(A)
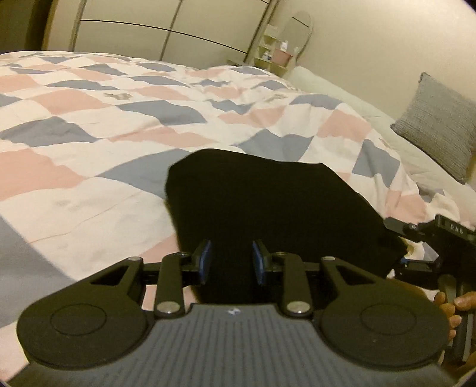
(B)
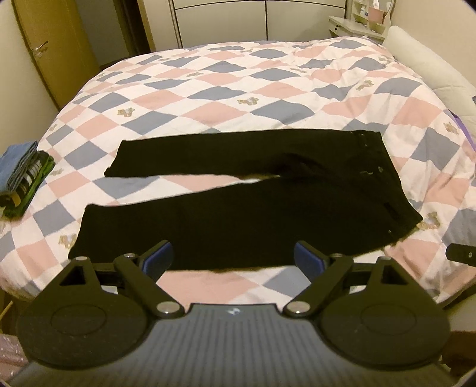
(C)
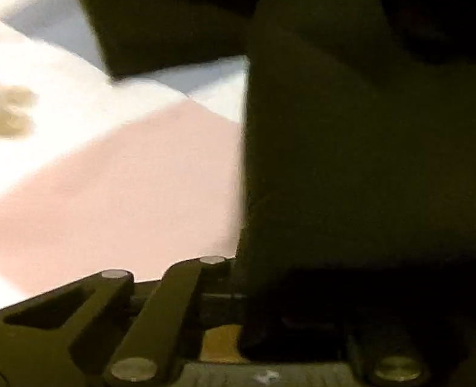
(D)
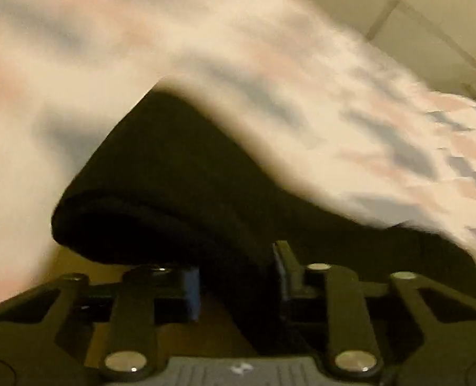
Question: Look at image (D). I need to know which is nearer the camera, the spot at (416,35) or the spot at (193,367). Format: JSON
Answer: {"value": "spot at (193,367)"}

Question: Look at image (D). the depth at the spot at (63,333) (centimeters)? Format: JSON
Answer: {"value_cm": 7.2}

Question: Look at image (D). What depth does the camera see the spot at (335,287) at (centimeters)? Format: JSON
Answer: {"value_cm": 9.3}

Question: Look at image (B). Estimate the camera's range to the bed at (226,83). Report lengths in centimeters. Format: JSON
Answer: {"value_cm": 83.4}

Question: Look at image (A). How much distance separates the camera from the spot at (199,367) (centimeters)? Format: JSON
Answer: {"value_cm": 3.8}

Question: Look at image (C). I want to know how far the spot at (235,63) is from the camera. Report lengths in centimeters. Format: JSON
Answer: {"value_cm": 22.4}

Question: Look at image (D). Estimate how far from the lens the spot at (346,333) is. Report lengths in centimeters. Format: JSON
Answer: {"value_cm": 7.1}

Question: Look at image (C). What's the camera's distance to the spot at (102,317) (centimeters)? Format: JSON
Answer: {"value_cm": 8.3}

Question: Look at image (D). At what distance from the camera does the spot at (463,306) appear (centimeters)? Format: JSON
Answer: {"value_cm": 7.8}

